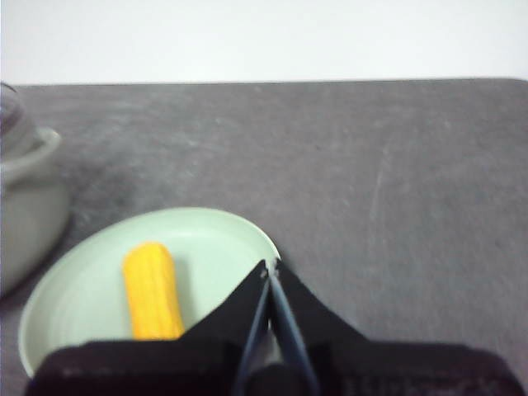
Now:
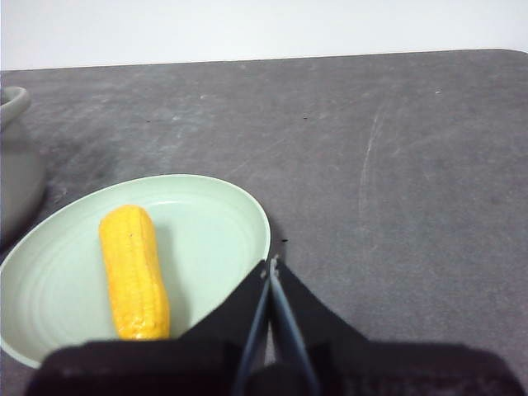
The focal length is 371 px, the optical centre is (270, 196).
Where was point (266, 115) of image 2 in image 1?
[280, 143]
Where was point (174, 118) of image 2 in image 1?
[191, 143]
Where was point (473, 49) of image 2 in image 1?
[483, 78]
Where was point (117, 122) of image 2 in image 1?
[136, 146]
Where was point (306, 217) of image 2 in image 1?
[317, 253]
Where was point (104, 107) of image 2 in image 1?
[124, 129]
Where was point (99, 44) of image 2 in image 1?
[119, 64]
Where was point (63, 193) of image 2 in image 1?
[86, 220]
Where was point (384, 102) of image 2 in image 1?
[394, 133]
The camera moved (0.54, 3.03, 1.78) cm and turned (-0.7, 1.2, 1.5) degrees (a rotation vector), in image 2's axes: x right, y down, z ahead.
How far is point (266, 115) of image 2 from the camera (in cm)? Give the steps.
Match in image 1: (280, 143)
Lens distortion: small
With the camera's turn undone = (280, 143) rotated by (0.7, -1.2, -1.5) degrees = (271, 138)
Disparity in y = 138 - 115 = 23 px
Pixels from centre = 138 - 196 = -58 px
Depth = (focal length × move down - pixels from centre × move ahead) / disparity = (371 × 3.03 - (-58) × 1.78) / 23 = (1124.13 - (-103.24)) / 23 = 1227.37 / 23 = 53.4 cm
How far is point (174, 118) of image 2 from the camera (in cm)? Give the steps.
Match in image 1: (191, 143)
Lens distortion: small
With the camera's turn undone = (191, 143) rotated by (0.7, -1.2, -1.5) degrees = (181, 140)
Disparity in y = 140 - 118 = 22 px
Pixels from centre = 140 - 196 = -56 px
Depth = (focal length × move down - pixels from centre × move ahead) / disparity = (371 × 3.03 - (-56) × 1.78) / 22 = (1124.13 - (-99.68)) / 22 = 1223.81 / 22 = 55.6 cm
